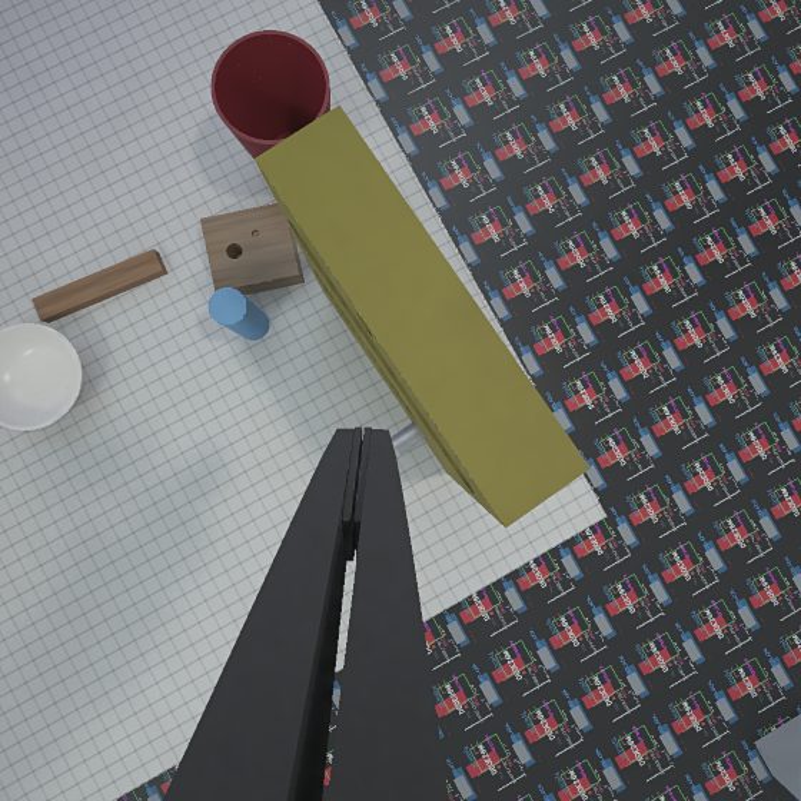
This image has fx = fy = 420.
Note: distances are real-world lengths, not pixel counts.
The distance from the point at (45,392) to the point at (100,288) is 0.107 meters.
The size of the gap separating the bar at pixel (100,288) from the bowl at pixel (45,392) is 0.012 meters.
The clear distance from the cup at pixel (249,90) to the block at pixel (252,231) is 0.017 meters.
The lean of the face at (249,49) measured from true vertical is 9°.
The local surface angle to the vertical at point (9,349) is 40°.
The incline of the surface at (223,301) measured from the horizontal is 0°.
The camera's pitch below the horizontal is 87°.
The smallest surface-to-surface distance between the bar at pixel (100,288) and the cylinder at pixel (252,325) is 0.078 meters.
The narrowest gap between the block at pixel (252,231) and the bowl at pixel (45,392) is 0.128 meters.
